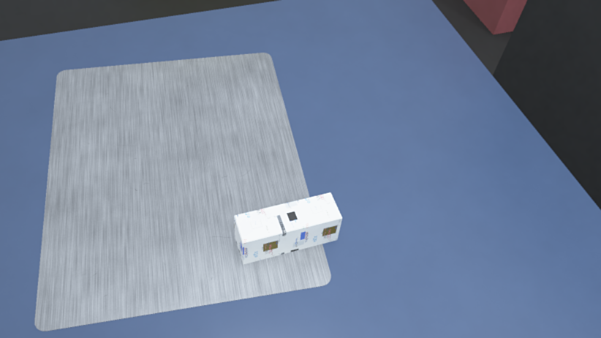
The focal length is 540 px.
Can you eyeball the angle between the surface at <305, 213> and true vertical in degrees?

90 deg

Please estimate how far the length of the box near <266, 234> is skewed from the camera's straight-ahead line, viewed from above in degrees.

66 deg

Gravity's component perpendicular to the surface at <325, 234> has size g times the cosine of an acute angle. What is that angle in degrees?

90 deg

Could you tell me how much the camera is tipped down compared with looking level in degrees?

51 deg

